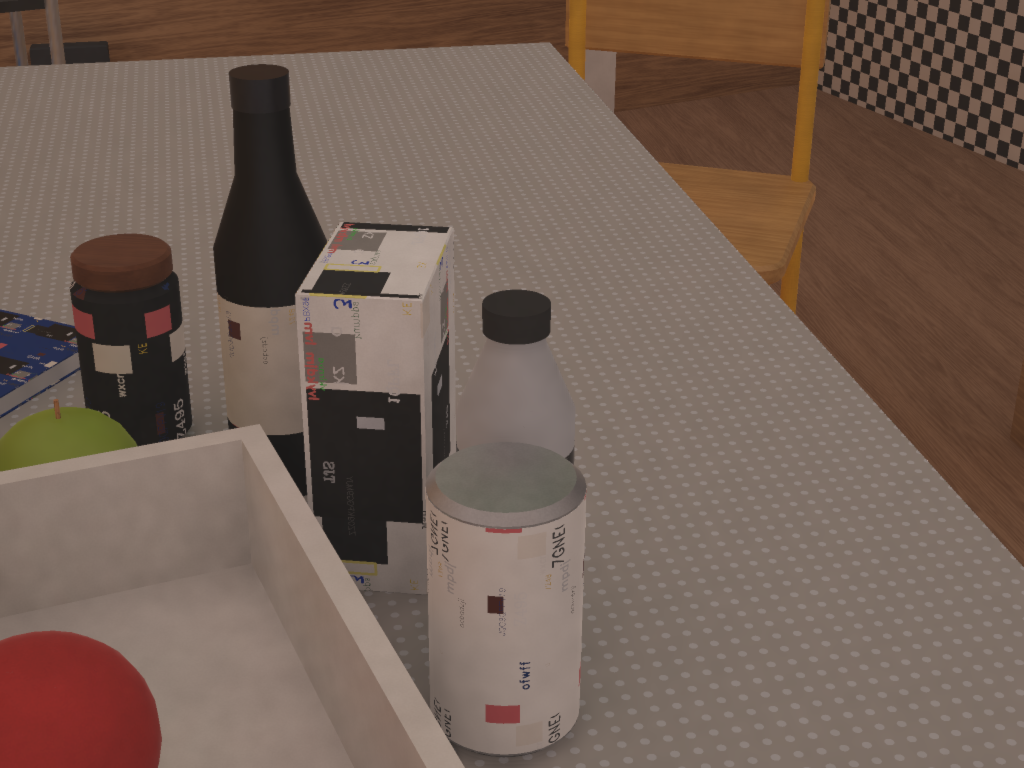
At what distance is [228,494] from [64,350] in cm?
27.7

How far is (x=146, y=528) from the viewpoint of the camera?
758mm

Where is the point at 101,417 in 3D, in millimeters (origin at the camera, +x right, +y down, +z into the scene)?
(-211, 17, 794)

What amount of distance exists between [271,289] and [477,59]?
0.949 metres

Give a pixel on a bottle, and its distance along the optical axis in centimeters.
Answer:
[264,265], 79.2 centimeters

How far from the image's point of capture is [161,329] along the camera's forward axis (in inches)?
34.15

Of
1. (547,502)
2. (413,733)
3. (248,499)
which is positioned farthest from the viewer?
(248,499)

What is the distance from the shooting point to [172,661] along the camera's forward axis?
0.716 meters

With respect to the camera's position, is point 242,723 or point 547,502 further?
point 242,723

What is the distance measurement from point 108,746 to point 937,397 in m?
2.485

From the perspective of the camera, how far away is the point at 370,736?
0.614m

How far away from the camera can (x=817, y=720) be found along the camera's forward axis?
686mm

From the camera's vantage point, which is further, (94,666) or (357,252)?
(357,252)

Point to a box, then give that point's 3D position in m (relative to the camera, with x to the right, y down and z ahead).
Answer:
(378, 393), at (-0.062, 0.004, 0.723)

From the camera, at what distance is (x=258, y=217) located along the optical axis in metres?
0.789

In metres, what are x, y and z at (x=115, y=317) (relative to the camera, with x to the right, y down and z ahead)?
(-0.218, -0.037, 0.852)

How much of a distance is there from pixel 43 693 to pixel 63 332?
20.73 inches

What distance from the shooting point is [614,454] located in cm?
90.1

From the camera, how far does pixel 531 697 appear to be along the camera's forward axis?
645mm
